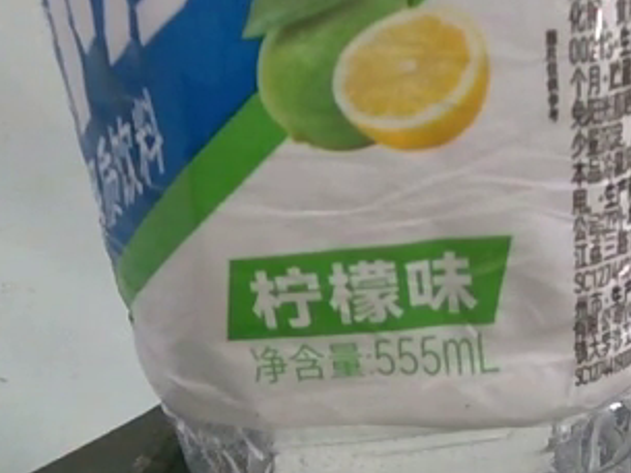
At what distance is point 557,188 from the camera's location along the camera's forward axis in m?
0.07

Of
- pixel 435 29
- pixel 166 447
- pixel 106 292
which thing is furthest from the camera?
pixel 106 292

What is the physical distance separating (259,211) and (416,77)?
20 mm

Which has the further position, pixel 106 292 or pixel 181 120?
pixel 106 292

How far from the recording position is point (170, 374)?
9.1 cm

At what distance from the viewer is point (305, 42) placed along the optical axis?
73 millimetres

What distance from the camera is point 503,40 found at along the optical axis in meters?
0.07

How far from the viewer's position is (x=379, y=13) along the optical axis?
0.233ft

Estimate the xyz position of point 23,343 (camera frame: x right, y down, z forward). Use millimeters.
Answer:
(-127, 48, 380)

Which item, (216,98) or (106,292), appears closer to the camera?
(216,98)

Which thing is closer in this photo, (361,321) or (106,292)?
(361,321)

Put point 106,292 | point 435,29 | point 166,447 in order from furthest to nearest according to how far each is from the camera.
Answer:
1. point 106,292
2. point 166,447
3. point 435,29

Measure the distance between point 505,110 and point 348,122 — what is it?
0.01m

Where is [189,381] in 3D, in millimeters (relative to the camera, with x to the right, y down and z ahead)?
(-13, 16, 90)

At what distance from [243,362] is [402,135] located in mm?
30

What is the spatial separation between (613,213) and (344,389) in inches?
1.31

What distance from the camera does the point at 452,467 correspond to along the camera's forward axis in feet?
0.29

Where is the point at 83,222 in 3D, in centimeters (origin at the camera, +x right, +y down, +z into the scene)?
(-10.6, -0.6, 39.8)

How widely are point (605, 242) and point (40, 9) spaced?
402 millimetres

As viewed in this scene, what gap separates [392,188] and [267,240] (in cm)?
1.3

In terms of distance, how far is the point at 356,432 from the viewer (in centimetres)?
8.8

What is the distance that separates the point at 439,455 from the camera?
0.09 metres

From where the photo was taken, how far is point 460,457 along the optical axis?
87mm
